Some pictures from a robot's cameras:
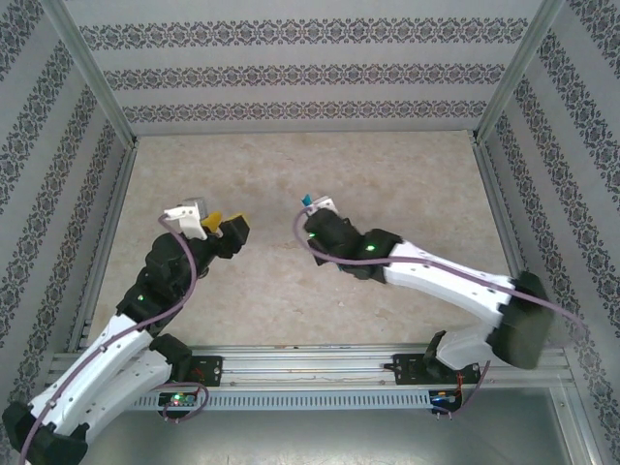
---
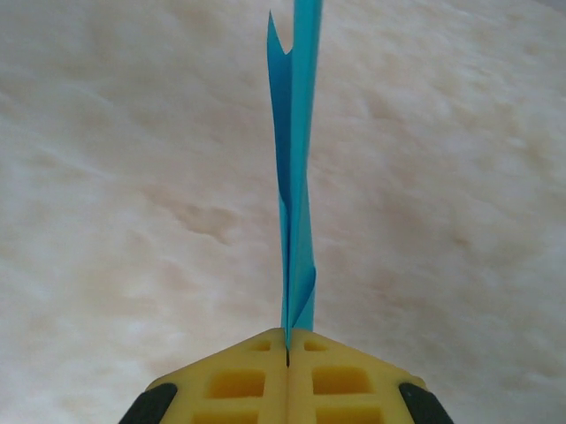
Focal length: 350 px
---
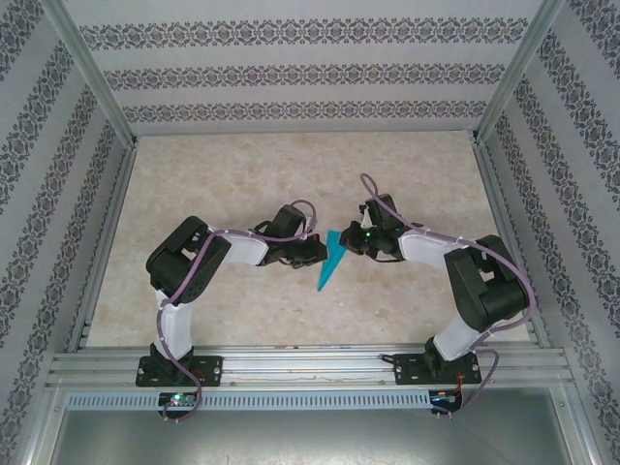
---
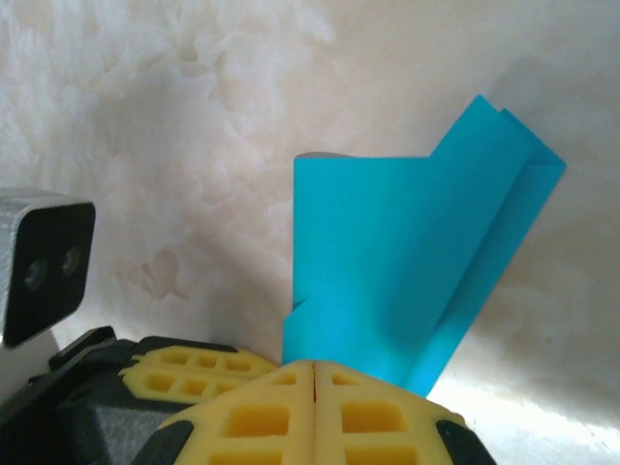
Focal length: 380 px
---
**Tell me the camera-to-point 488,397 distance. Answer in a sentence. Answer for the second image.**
Point 488,397 sits about 26.3 cm away.

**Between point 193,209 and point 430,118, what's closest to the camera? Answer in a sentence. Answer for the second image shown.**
Point 193,209 is in front.

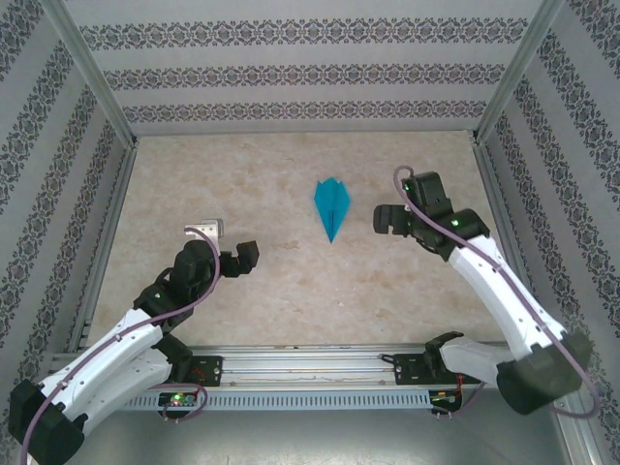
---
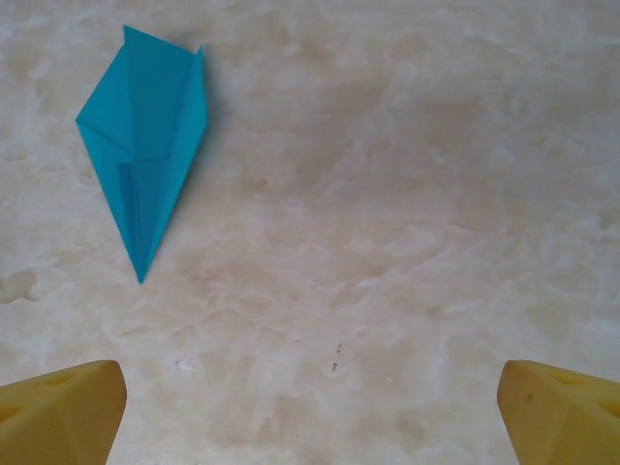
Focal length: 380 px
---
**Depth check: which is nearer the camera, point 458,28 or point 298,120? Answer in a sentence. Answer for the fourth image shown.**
That would be point 458,28.

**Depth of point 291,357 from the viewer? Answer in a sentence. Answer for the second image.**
It's 7.4 cm away.

